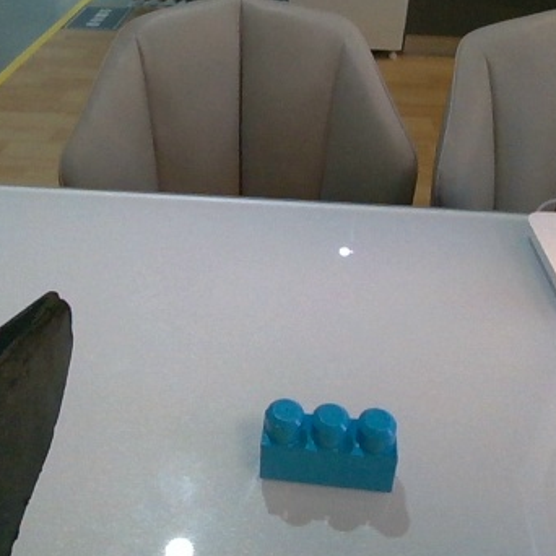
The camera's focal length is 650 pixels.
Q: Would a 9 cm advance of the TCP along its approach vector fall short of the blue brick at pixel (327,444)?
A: yes
